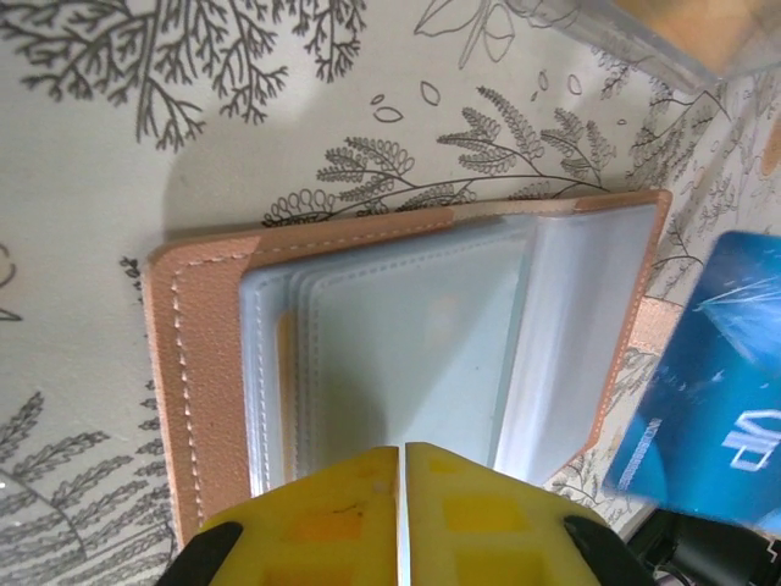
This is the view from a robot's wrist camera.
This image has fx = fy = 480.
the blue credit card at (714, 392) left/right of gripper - Right
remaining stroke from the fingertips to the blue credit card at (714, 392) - 3 centimetres
